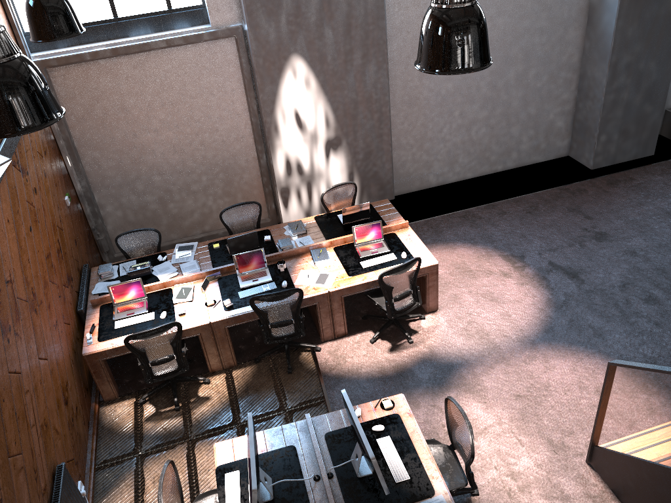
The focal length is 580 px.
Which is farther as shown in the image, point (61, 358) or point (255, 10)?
point (255, 10)

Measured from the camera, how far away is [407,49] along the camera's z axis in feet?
28.3

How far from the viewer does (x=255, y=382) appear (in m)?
6.61

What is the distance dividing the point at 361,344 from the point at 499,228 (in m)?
3.15

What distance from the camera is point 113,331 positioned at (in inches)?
253

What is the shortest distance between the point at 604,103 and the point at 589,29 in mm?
1188

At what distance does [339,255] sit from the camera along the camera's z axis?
7.24 m

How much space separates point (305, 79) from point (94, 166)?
3219 millimetres

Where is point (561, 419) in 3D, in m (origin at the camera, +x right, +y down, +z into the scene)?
(2.25, 1.67, 5.77)

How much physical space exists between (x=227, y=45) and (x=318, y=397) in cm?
483

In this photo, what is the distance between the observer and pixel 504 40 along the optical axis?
29.5 feet

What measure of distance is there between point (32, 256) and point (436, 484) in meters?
4.33

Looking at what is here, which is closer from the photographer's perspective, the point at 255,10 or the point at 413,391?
the point at 413,391

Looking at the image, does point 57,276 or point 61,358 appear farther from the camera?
point 57,276

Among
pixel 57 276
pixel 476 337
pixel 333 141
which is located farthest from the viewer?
pixel 333 141

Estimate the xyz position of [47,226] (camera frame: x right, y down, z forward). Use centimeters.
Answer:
(-320, -28, 646)

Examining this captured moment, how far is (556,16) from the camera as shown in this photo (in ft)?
29.6

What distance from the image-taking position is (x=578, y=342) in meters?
6.61

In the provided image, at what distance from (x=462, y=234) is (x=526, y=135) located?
2.61 meters

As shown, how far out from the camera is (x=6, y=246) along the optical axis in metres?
5.08

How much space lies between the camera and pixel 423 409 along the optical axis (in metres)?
6.05

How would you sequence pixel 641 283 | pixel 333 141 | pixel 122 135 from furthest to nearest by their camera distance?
pixel 333 141, pixel 122 135, pixel 641 283

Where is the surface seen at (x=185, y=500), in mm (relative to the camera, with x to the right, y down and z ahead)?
(-1411, 2334, 5454)
